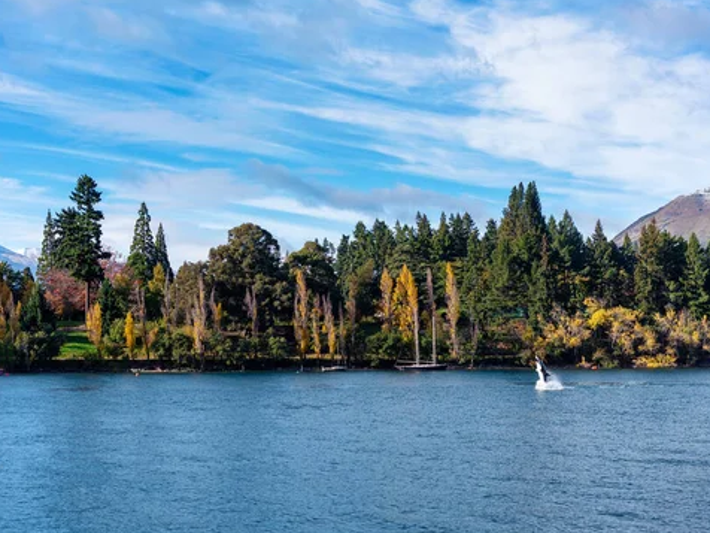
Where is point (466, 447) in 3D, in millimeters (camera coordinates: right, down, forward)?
(6932, 11283, 52549)

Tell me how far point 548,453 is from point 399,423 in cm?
1677

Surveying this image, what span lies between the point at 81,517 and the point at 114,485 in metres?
6.01

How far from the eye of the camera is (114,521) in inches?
1395

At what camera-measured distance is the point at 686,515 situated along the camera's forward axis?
34.8 metres

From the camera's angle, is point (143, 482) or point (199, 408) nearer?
point (143, 482)

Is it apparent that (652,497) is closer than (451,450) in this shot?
Yes

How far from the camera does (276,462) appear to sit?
158ft

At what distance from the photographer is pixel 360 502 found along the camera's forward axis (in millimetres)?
37951

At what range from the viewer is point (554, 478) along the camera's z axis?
42749mm

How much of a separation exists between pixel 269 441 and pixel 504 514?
2362 cm

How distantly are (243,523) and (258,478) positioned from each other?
870cm

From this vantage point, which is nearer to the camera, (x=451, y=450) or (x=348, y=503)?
(x=348, y=503)

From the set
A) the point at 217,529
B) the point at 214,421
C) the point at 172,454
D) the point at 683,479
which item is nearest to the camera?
the point at 217,529

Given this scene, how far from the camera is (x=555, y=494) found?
39.1m

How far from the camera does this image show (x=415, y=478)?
42993 millimetres

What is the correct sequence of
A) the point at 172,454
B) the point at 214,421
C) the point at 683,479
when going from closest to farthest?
the point at 683,479, the point at 172,454, the point at 214,421

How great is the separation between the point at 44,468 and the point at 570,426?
3659 cm

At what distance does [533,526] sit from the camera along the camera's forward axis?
111 feet

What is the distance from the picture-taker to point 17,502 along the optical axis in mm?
38879

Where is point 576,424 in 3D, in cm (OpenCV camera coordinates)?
(1651, 1181, 6287)

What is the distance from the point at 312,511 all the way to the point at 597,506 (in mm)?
12396

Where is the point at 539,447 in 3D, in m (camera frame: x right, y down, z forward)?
(11.45, 11.24, 52.39)
